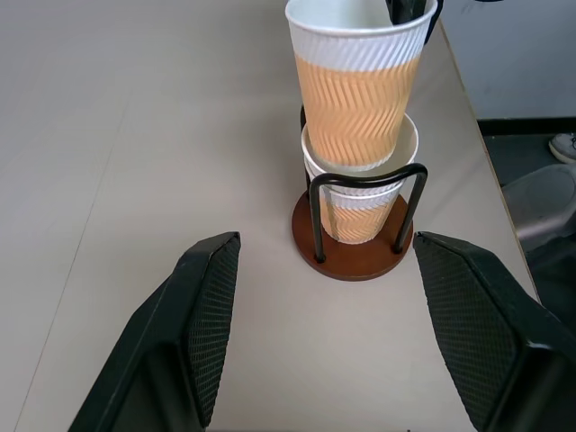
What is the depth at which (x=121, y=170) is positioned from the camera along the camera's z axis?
368 mm

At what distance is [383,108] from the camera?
174 millimetres

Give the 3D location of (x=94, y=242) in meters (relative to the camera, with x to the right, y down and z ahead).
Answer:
(-0.182, 0.023, 0.331)

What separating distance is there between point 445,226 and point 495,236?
40 millimetres

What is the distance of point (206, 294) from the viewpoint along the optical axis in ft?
0.234

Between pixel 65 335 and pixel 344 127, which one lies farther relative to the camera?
pixel 65 335

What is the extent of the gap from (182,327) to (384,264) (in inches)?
9.27

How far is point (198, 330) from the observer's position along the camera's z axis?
0.066m

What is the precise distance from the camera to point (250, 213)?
0.324 m

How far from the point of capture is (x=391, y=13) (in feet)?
0.515

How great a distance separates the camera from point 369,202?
221 mm

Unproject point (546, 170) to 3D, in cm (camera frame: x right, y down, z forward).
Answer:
(32.7, -6.0, 44.3)

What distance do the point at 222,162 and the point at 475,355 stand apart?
31.3 cm

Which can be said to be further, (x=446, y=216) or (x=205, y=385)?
(x=446, y=216)

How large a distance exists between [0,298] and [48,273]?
0.046 m

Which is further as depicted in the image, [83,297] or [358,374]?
[83,297]

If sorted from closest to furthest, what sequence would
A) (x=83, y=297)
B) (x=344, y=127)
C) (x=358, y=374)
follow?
(x=344, y=127) → (x=358, y=374) → (x=83, y=297)

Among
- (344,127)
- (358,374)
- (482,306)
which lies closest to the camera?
(482,306)

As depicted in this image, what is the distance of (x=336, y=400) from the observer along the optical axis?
0.243m

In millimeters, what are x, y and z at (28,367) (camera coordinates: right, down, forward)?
(-211, 122, 284)

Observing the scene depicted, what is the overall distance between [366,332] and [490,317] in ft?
0.691

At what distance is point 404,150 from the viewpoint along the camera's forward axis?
225 mm

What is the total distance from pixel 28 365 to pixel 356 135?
312mm
